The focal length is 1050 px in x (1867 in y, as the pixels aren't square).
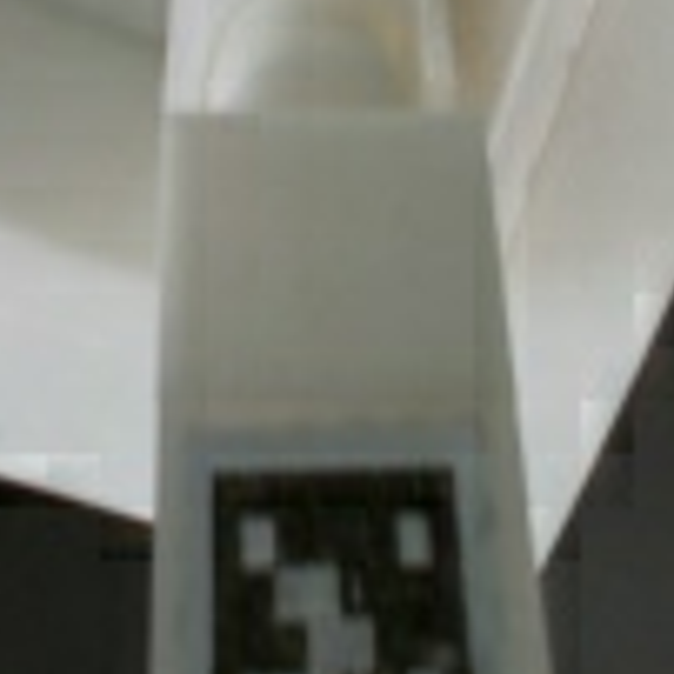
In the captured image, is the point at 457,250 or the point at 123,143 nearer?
the point at 457,250

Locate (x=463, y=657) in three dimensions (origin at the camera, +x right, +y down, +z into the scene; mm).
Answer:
(10, 14, 83)

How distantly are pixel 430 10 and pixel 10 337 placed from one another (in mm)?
58

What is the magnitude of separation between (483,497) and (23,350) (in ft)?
0.223

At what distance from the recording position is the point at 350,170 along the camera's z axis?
0.318ft

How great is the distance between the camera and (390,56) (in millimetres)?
107

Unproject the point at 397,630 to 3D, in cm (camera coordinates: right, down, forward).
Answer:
(0.5, 1.3, 8.3)

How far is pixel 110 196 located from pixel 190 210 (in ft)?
0.126

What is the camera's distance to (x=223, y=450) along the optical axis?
0.087 metres

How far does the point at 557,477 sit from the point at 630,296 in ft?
0.068

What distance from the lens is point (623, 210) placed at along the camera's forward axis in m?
0.125

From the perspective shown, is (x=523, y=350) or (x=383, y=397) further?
(x=523, y=350)

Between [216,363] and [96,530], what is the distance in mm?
111

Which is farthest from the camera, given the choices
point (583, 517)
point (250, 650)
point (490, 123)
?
point (583, 517)

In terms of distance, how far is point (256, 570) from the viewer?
0.084 meters

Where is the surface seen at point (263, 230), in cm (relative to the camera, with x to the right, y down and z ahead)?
(-0.7, -0.5, 9.4)

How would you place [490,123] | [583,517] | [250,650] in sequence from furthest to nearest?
[583,517] > [490,123] > [250,650]

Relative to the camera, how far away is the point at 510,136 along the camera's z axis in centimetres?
11.9

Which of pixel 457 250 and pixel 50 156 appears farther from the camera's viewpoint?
pixel 50 156

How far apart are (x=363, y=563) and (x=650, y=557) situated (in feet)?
0.430

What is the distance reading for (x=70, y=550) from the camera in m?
0.195

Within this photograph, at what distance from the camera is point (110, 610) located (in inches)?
8.00

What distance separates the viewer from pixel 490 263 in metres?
0.096
